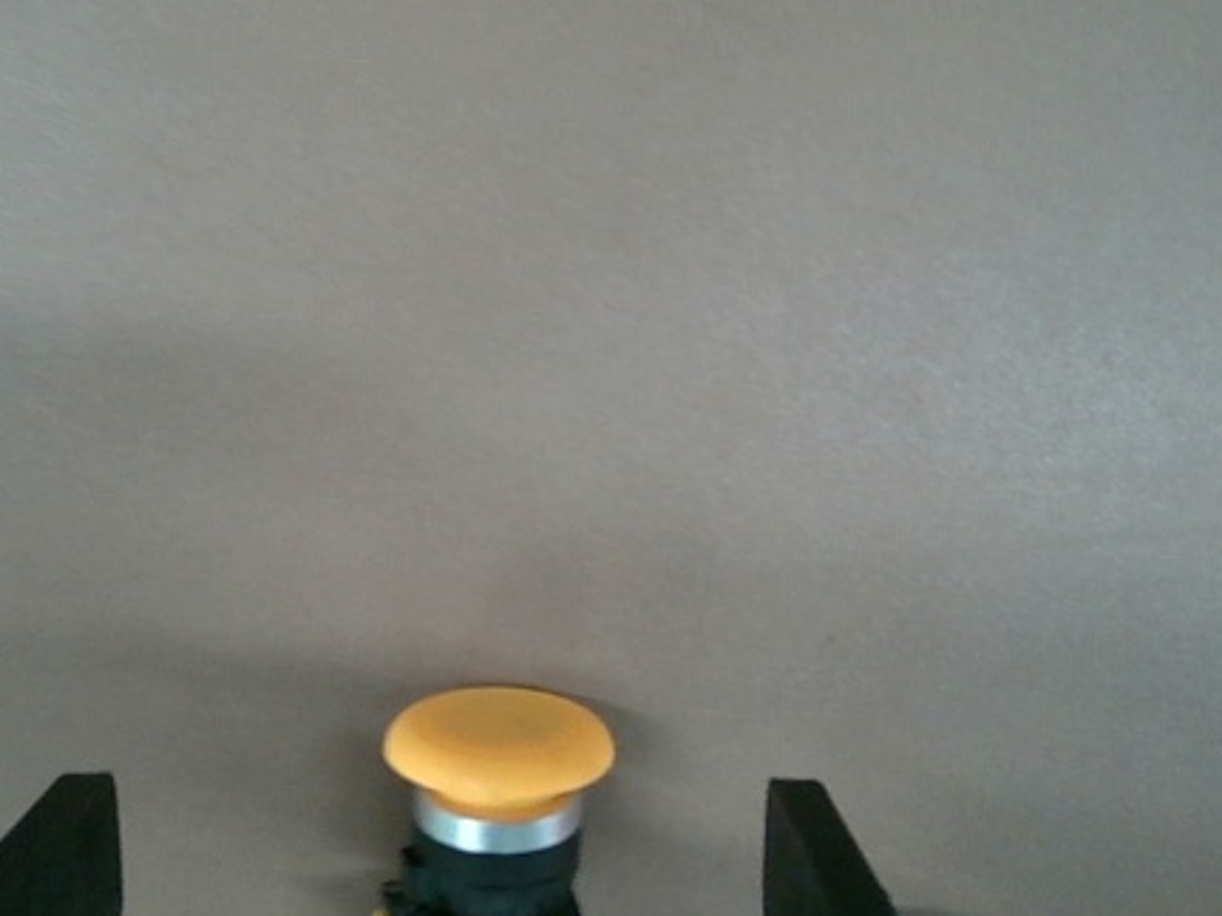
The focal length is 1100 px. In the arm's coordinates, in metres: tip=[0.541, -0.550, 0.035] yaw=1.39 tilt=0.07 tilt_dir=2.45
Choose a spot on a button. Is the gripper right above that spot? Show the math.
Button: at (494, 866)
Where the gripper would land: (444, 806)
Gap right in the picture ≈ 0.008 m
Gap up in the picture ≈ -0.010 m
Picture right, in the arm's axes = (cos(yaw), sin(yaw)) = (cos(1.39), sin(1.39)) = (0.180, 0.984)
Picture up, in the arm's axes = (-sin(yaw), cos(yaw)) = (-0.984, 0.180)
Move = gap right × picture right + gap up × picture up = 0.008 × (0.180, 0.984) + (-0.010) × (-0.984, 0.180) = (0.011, 0.006) m
Goal = tip + move = (0.541, -0.550) + (0.011, 0.006) = (0.552, -0.544) m
Distance to move = √(0.011² + 0.006²) = 0.013 m
Lined up (within 0.02 m)? 0.013 < 0.02, so yes
